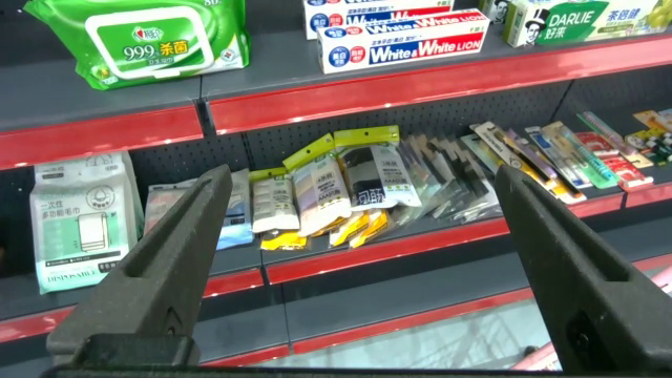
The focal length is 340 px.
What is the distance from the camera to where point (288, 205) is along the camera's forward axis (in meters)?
0.766

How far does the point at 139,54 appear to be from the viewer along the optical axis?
1.273ft

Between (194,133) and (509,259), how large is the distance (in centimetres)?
101.5

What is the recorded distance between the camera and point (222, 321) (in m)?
1.014

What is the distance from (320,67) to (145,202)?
595mm

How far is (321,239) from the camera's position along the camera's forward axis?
0.741m

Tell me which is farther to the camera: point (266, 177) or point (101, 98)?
point (266, 177)

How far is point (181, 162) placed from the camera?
0.805 metres

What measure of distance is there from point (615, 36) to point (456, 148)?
16.53 inches

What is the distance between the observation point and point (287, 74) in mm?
422

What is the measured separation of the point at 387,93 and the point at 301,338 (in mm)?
787

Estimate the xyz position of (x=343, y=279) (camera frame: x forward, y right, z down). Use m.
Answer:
(1.073, 0.034, 0.282)

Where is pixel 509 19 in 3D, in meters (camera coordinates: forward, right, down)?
(0.449, 0.231, -0.221)

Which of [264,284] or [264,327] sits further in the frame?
[264,327]

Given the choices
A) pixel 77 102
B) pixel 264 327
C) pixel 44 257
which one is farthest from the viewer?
pixel 264 327

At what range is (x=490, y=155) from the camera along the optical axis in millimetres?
848

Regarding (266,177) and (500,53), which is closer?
(500,53)

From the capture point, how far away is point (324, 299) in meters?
1.043

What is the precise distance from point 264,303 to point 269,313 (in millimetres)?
35

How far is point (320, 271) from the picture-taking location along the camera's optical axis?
28.17 inches

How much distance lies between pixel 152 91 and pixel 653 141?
1.240m

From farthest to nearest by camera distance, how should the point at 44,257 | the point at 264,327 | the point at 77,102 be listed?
the point at 264,327 > the point at 44,257 > the point at 77,102

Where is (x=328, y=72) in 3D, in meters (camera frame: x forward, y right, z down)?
(0.416, -0.006, -0.139)
